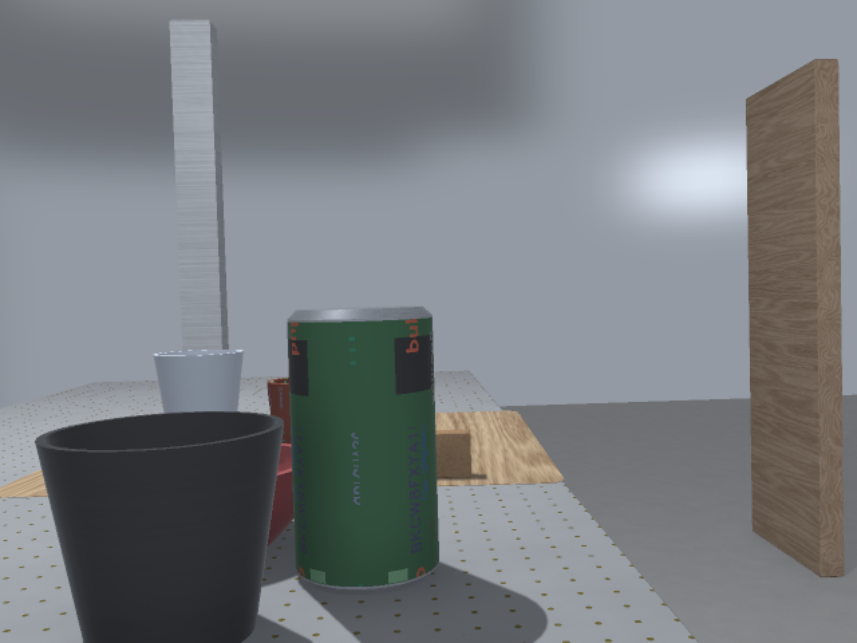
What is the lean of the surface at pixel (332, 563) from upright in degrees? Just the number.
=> 0
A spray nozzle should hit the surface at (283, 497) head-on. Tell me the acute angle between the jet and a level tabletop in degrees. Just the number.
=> 17
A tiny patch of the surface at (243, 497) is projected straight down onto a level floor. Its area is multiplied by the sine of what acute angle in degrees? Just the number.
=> 10
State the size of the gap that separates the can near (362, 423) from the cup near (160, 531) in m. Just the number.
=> 0.015
